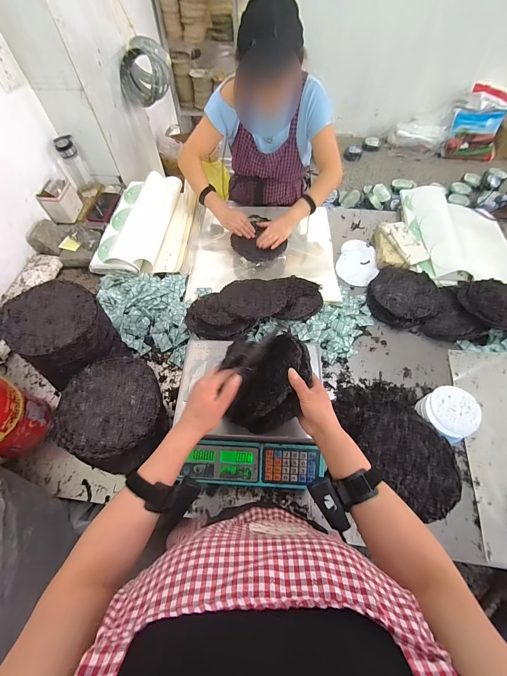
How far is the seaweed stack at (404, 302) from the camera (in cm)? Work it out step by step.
Edge pixels: (366, 298), (441, 298)
Real size ≈ 24.8 cm
Apparent size = 441 - 366 = 75 px
Focal length ≈ 280 px
Depth = focal length * real size / apparent size = 280 * 24.8 / 75 = 92.6 cm
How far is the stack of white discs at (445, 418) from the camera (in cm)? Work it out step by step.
Edge pixels: (431, 391), (474, 433)
Real size ≈ 15.8 cm
Apparent size = sqrt((474 - 431)^2 + (433 - 391)^2) = 60 px
Depth = focal length * real size / apparent size = 280 * 15.8 / 60 = 73.7 cm
